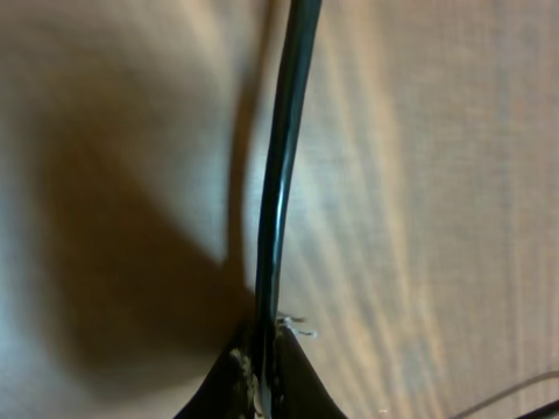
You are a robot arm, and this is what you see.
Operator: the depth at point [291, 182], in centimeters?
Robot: approximately 8.3 centimeters
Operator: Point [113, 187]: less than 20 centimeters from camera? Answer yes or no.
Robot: yes
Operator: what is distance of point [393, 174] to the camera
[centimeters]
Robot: approximately 9.6 centimeters
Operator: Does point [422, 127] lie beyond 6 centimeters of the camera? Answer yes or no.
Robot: yes
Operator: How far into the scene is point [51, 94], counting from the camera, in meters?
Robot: approximately 0.059 meters
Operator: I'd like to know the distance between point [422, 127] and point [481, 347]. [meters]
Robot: approximately 0.101 meters
